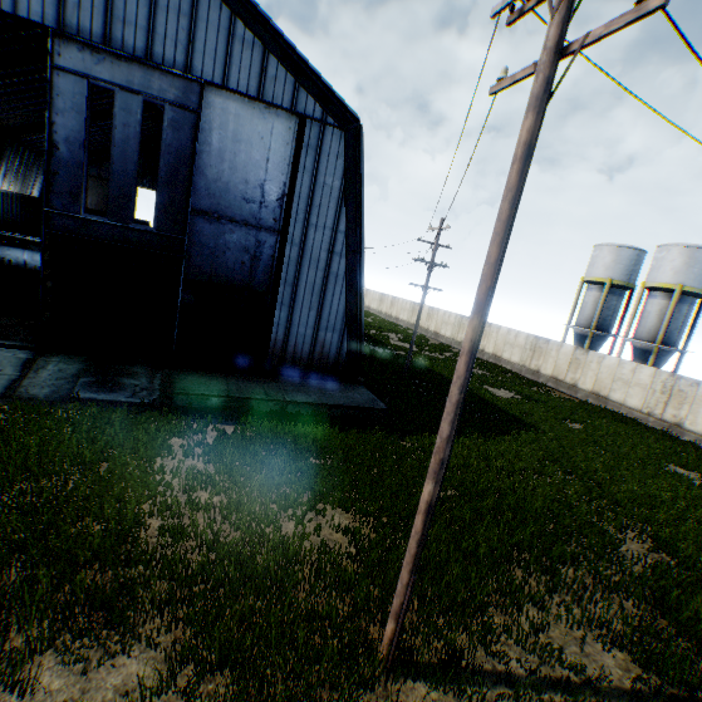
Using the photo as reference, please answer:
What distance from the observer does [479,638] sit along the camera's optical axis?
6609mm

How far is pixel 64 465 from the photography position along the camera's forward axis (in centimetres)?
914

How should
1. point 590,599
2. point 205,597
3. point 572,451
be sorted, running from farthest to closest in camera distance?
1. point 572,451
2. point 590,599
3. point 205,597

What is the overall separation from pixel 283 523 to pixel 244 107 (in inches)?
577

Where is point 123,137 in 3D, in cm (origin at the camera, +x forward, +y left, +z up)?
(1410, 796, 743)

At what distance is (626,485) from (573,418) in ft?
29.0

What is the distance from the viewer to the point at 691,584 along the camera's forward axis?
9.42 m

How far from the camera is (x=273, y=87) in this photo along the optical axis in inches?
607

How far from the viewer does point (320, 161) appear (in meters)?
16.6

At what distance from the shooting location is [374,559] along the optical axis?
26.1ft

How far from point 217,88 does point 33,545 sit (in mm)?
15243

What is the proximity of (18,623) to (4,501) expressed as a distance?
2747mm

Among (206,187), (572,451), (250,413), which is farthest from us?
(572,451)

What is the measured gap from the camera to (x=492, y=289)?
497 cm

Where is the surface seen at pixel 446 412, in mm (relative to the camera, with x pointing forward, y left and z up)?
(5343, -1260, -825)

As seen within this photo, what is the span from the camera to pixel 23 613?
5.39 metres

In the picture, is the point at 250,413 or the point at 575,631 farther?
the point at 250,413

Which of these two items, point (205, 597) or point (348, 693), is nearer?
point (348, 693)

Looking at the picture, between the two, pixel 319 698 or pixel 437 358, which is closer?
pixel 319 698

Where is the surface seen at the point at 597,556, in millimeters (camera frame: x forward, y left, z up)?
(9860, -6038, -5078)

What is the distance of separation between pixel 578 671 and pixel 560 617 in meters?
1.11

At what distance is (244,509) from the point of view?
29.2 ft

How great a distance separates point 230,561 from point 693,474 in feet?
70.2
